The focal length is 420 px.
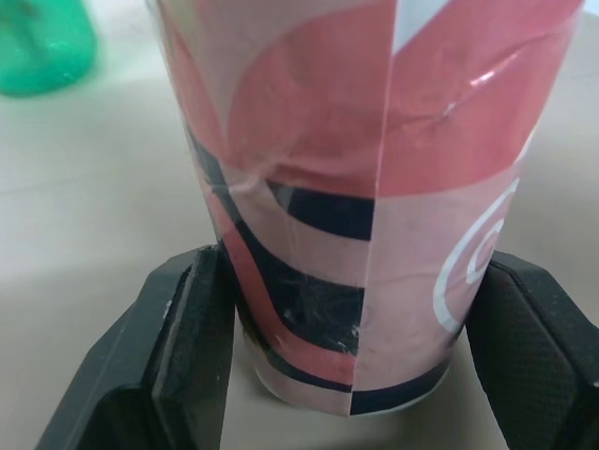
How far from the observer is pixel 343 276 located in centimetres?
6.4

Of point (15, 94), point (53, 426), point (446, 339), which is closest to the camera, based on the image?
point (53, 426)

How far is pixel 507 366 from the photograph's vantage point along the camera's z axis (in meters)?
0.074

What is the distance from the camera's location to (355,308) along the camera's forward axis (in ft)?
0.221

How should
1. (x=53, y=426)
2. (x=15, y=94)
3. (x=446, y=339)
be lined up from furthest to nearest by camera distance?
1. (x=15, y=94)
2. (x=446, y=339)
3. (x=53, y=426)

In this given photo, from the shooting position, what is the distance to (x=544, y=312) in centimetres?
6.6

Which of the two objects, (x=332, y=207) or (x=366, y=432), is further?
(x=366, y=432)

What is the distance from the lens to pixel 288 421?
0.090 m

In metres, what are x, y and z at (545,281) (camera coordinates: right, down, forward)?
(0.043, 0.010, 0.072)

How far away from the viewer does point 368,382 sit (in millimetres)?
79

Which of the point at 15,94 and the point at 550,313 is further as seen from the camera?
the point at 15,94

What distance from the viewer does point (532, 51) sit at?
0.053m

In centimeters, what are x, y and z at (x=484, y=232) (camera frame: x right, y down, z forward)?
(2.9, 0.1, 6.5)

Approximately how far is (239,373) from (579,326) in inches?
2.73

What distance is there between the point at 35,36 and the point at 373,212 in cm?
23.9

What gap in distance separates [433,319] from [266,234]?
1.31 inches

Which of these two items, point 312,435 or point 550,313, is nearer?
point 550,313

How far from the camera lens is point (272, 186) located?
60 mm

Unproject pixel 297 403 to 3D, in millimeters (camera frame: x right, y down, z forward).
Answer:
(0, 38, 89)

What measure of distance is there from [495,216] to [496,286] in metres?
0.019

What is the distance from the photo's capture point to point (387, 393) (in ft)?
0.271

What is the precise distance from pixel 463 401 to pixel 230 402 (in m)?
0.051
